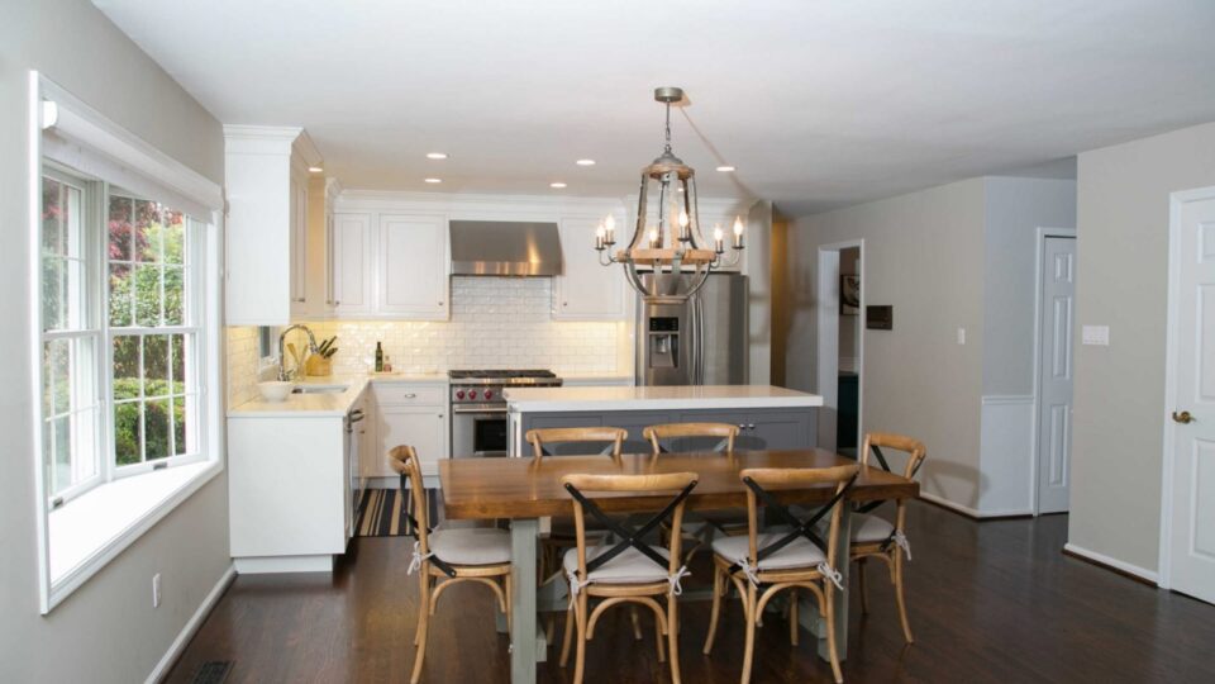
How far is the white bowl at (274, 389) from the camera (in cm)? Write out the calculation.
Opposite edges: (258, 388), (294, 388)
True size ≈ 20.2 cm
Apparent size = 294 - 258 = 36 px
Focal length ≈ 850 px
Distance from the camera = focal length * true size / apparent size = 850 * 20.2 / 36 = 476.9 cm
